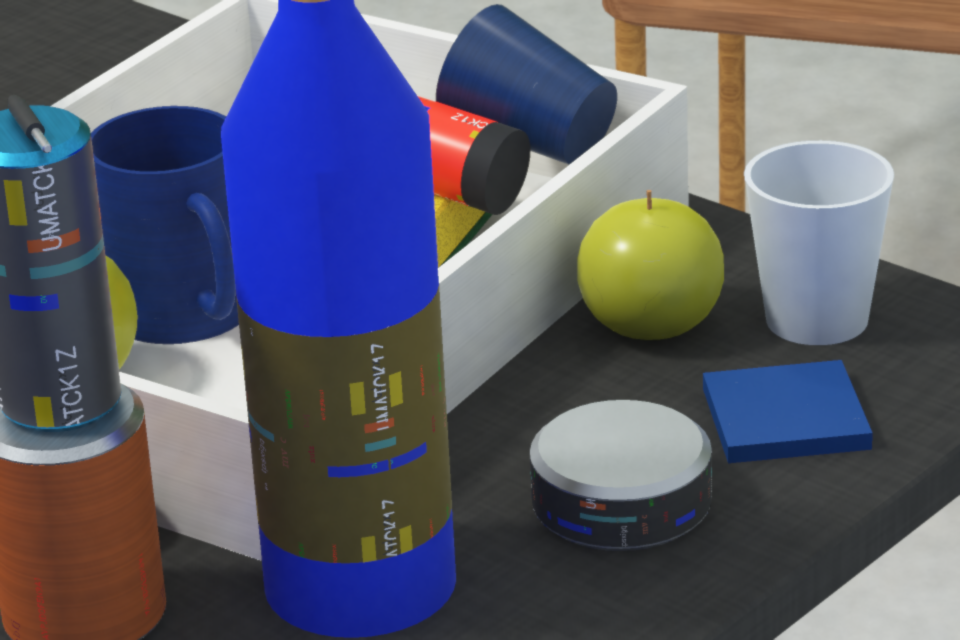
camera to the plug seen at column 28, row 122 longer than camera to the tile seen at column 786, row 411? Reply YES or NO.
NO

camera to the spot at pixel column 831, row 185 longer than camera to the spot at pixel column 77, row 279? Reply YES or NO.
YES

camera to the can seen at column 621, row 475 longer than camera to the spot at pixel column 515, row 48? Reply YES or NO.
NO

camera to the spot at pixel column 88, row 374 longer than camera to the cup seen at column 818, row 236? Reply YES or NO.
NO

